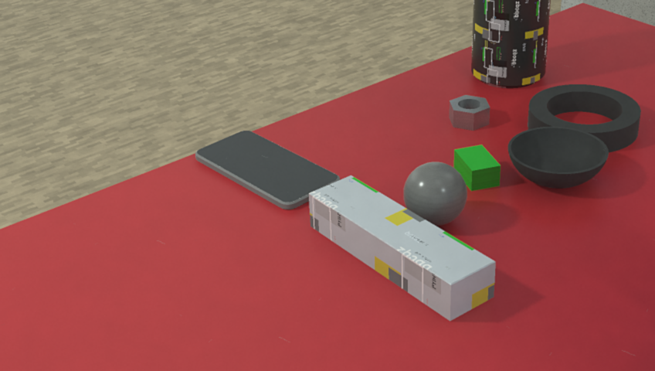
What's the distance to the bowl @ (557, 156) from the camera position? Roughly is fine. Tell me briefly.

104 centimeters.

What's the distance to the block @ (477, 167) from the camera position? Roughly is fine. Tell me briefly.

100 centimeters.

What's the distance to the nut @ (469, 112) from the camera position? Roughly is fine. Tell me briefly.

110 centimeters.

